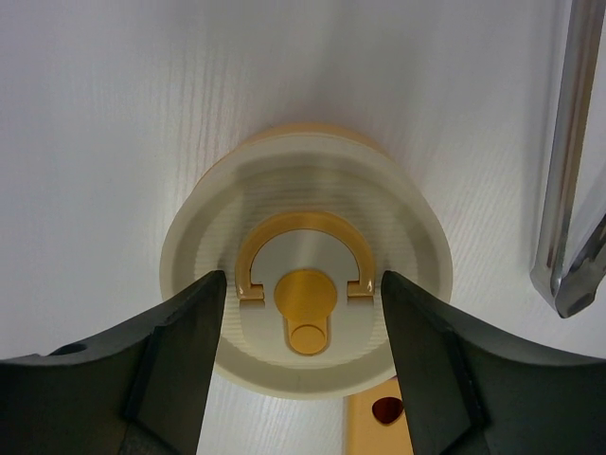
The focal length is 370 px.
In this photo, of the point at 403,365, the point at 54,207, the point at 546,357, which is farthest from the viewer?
the point at 54,207

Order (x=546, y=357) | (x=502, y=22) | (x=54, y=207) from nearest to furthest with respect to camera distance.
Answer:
(x=546, y=357), (x=502, y=22), (x=54, y=207)

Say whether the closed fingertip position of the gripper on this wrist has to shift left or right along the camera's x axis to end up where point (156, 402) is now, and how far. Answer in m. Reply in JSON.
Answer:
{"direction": "left", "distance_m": 0.032}

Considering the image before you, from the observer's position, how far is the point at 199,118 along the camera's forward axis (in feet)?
0.603

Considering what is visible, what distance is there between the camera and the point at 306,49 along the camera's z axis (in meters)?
0.169

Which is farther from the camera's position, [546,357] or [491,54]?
[491,54]

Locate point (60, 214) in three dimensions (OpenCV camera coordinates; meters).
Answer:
(-0.140, -0.010, 0.209)

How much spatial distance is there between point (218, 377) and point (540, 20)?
274mm

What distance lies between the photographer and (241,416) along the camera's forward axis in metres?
0.276

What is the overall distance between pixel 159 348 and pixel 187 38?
144 mm

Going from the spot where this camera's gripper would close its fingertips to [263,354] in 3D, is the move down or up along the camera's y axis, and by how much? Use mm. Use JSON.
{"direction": "down", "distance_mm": 33}

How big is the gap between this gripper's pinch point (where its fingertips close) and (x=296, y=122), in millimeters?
81

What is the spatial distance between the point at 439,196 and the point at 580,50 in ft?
0.277

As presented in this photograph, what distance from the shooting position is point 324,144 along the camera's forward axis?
0.120 m

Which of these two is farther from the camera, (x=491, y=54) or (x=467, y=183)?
(x=467, y=183)

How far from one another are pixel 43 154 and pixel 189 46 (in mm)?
99

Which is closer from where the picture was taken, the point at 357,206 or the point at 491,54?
the point at 357,206

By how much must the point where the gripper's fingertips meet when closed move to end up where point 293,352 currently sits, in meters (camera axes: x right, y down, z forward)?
(-0.004, 0.030, 0.003)

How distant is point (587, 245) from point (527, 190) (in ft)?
0.169

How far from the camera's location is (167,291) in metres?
0.143

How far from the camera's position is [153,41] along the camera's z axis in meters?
0.169

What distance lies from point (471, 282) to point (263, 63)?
0.167 meters

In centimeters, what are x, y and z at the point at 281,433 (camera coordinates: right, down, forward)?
(-1.9, 15.5, 28.4)

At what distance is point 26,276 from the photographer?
22.8 cm

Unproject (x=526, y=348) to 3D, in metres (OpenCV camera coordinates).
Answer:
(0.044, 0.023, 0.073)

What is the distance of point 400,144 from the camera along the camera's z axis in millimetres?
186

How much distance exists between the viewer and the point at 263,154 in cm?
12.2
